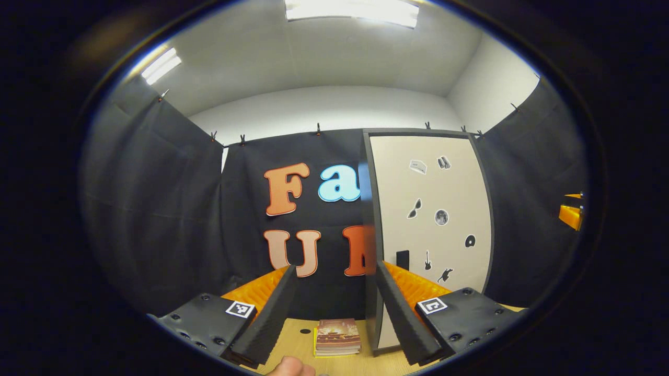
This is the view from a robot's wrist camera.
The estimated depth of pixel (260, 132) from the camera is 164.6 centimetres.
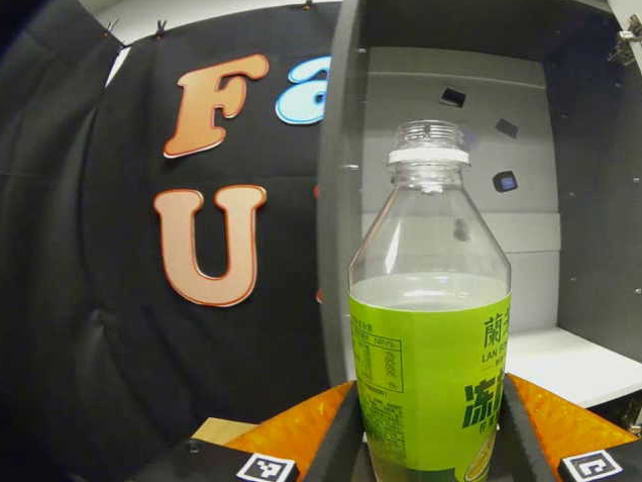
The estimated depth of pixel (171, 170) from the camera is 73.9 centimetres.
